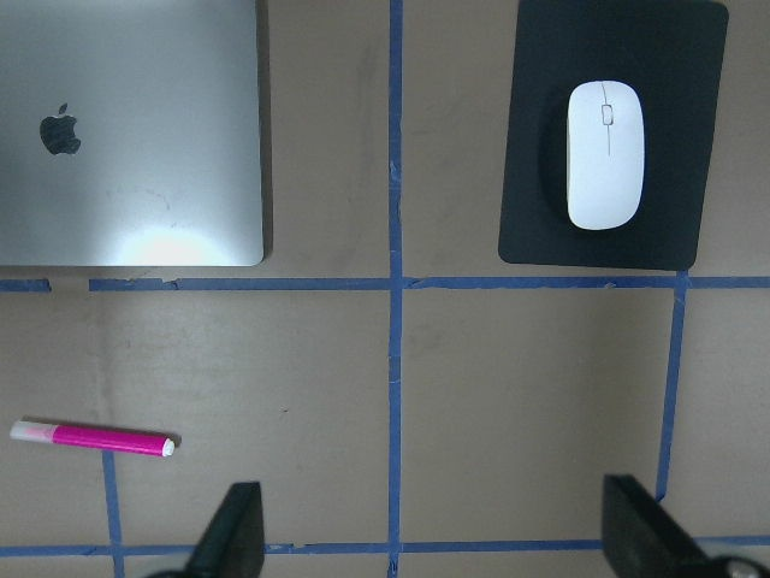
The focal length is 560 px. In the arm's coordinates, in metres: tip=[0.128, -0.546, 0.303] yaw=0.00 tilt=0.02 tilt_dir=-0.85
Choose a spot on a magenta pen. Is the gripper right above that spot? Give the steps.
Magenta pen: pixel (150, 444)
Where the gripper would land: (399, 319)
Gap right in the picture: about -0.211 m
Gap up in the picture: about -0.101 m
Picture right, in the arm's axes = (cos(yaw), sin(yaw)) = (cos(0.00), sin(0.00)) = (1.000, 0.000)
Picture up, in the arm's axes = (-sin(yaw), cos(yaw)) = (0.000, 1.000)
Move = gap right * picture right + gap up * picture up = -0.211 * (1.000, 0.000) + (-0.101) * (0.000, 1.000) = (-0.211, -0.101) m
Goal = tip + move = (0.128, -0.546) + (-0.211, -0.101) = (-0.083, -0.647) m
Distance to move = sqrt((-0.211)^2 + (-0.101)^2) = 0.234 m
Lined up (within 0.02 m)? 0.234 >= 0.02, so no
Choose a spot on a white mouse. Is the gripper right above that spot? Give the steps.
White mouse: pixel (605, 123)
Where the gripper would land: (399, 319)
Gap right in the picture: about 0.157 m
Gap up in the picture: about 0.151 m
Picture right, in the arm's axes = (cos(yaw), sin(yaw)) = (cos(0.00), sin(0.00)) = (1.000, 0.000)
Picture up, in the arm's axes = (-sin(yaw), cos(yaw)) = (0.000, 1.000)
Move = gap right * picture right + gap up * picture up = 0.157 * (1.000, 0.000) + 0.151 * (0.000, 1.000) = (0.157, 0.151) m
Goal = tip + move = (0.128, -0.546) + (0.157, 0.151) = (0.285, -0.395) m
Distance to move = sqrt(0.157^2 + 0.151^2) = 0.218 m
Lined up (within 0.02 m)? 0.218 >= 0.02, so no
